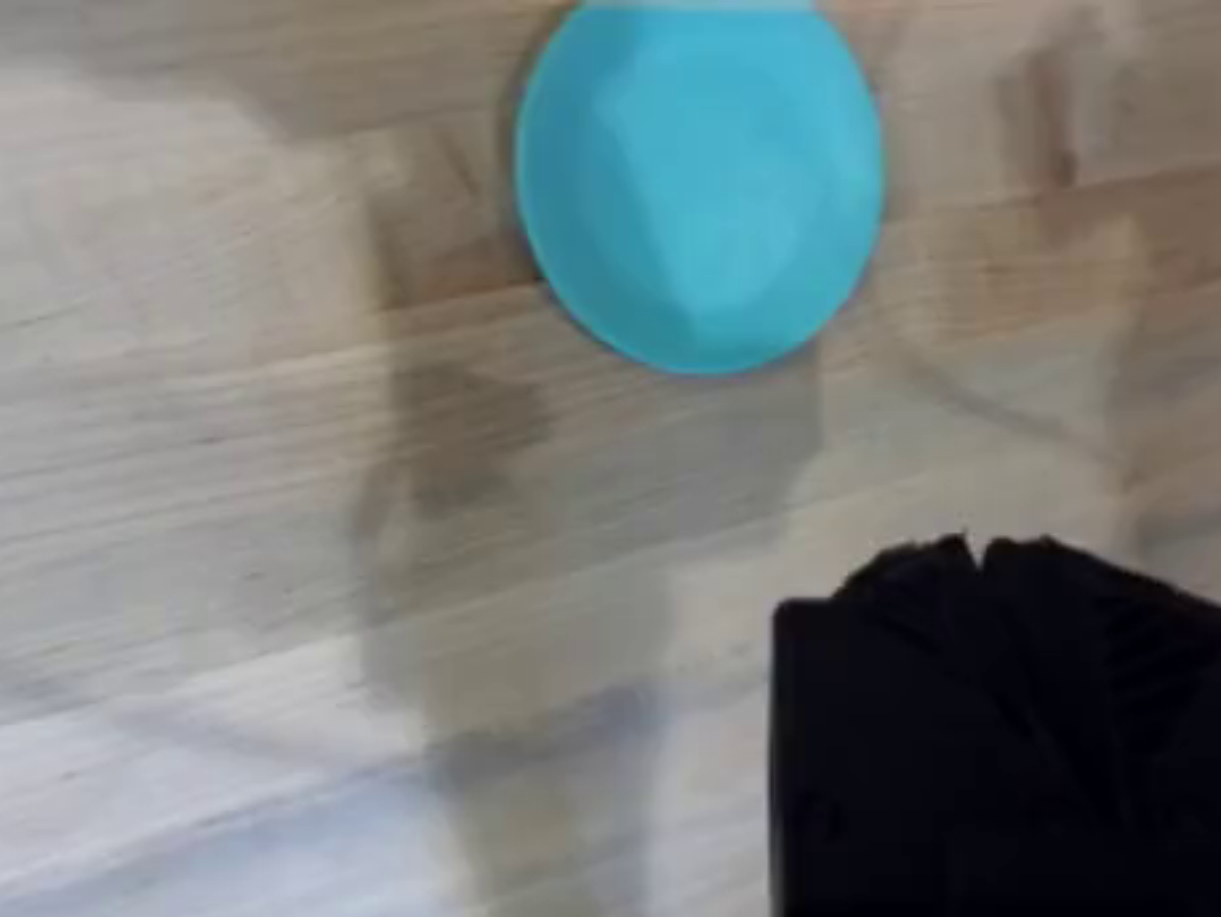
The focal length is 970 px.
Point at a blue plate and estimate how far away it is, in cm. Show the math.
Location: (699, 163)
Edge pixels: (518, 190), (883, 190)
Size in the image = 883 - 518 = 365 px
True size: about 11.4 cm
Distance from the camera = focal length * true size / size in the image = 970 * 11.4 / 365 = 30.3 cm
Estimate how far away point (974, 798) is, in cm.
12.9
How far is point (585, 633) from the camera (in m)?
0.320
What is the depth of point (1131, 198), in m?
0.359
